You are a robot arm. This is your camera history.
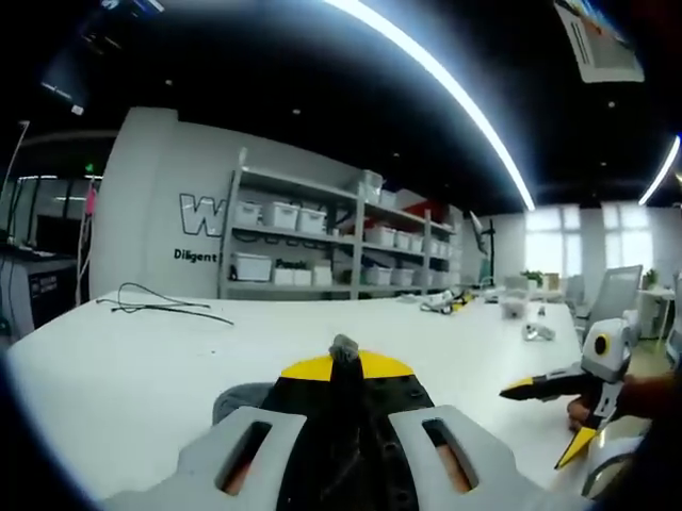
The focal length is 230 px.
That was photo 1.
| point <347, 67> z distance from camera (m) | 1.9 |
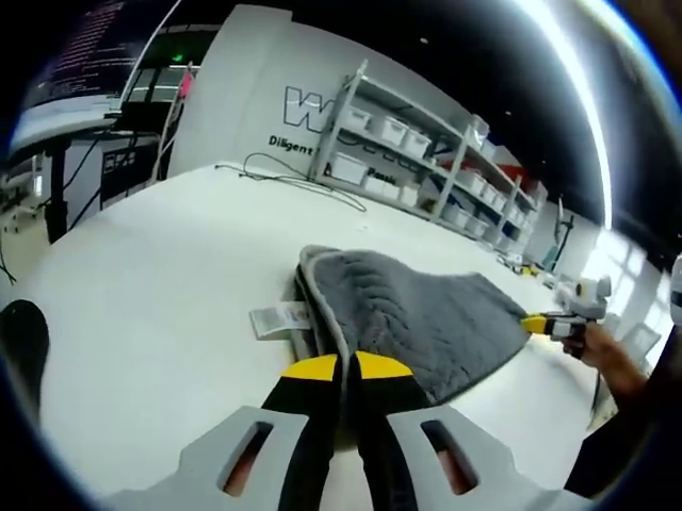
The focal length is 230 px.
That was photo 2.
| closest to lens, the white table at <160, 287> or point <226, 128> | white table at <160, 287> |
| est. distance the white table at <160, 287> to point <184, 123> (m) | 3.0 |
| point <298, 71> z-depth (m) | 2.0 |
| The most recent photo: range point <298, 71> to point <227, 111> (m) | 1.0 |
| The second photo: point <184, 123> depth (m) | 1.9 |
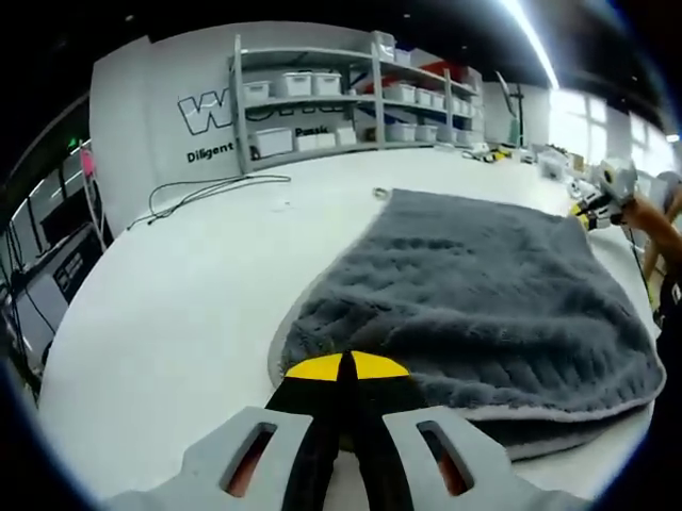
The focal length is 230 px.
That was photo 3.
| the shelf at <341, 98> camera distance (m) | 1.9 |
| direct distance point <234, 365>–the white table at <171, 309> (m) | 0.1 |
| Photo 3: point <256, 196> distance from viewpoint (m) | 0.5 |
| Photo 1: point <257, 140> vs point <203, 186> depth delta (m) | 0.4 |
